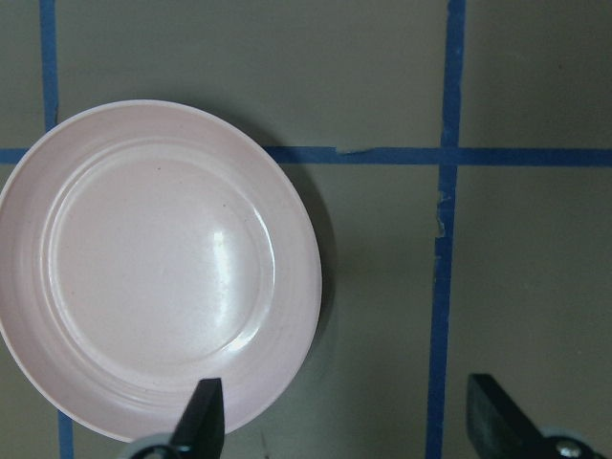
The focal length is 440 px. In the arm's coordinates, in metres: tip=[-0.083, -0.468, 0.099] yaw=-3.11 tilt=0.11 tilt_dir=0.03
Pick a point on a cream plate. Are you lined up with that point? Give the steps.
Cream plate: pixel (160, 267)
Where the gripper would land: (349, 308)
Offset right in the image ~ -0.116 m
Offset up in the image ~ 0.025 m
Image right, in the arm's axes = (cos(yaw), sin(yaw)) = (cos(-3.11), sin(-3.11)) = (-1.000, -0.032)
Image up, in the arm's axes = (-sin(yaw), cos(yaw)) = (0.032, -1.000)
Move = offset right * image right + offset up * image up = -0.116 * (-1.000, -0.032) + 0.025 * (0.032, -1.000) = (0.117, -0.021) m
Target = tip + move = (-0.083, -0.468) + (0.117, -0.021) = (0.034, -0.489) m
Distance to move = sqrt(0.117**2 + (-0.021)**2) = 0.119 m
Lined up (within 0.02 m)? 0.119 >= 0.02, so no
